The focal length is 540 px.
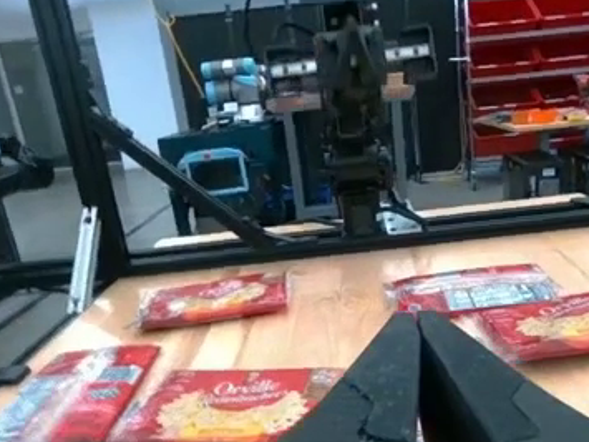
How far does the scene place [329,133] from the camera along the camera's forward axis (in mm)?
698

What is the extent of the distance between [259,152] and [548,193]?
1.434 metres

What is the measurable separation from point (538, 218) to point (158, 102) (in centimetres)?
416.5

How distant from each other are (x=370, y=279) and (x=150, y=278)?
31.1cm

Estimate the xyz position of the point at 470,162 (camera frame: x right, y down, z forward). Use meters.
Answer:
(1.292, -0.433, 3.844)

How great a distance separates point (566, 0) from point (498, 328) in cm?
382.3

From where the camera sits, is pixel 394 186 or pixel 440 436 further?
pixel 394 186

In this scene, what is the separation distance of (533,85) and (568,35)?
1.314 ft

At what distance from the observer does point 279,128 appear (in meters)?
2.657

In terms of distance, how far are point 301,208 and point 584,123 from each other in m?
1.493

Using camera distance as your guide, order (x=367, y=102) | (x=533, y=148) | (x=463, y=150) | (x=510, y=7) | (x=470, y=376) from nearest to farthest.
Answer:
(x=470, y=376) < (x=367, y=102) < (x=533, y=148) < (x=510, y=7) < (x=463, y=150)

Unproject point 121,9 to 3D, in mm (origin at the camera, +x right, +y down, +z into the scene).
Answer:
(-1333, -1656, 4453)

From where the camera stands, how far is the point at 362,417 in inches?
2.44

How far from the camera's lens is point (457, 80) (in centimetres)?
384.7

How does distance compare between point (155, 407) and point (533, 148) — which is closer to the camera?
point (155, 407)

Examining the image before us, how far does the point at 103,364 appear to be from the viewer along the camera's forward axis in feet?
1.644

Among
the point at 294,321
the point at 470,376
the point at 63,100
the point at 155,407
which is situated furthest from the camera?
the point at 63,100

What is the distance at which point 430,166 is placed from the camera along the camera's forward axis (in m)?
4.009

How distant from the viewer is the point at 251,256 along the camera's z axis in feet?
2.450

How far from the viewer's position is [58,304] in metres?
0.706

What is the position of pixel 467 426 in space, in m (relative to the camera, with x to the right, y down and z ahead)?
(0.022, 0.026, 0.066)

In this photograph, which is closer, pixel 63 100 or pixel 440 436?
pixel 440 436

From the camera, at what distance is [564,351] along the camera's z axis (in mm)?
393
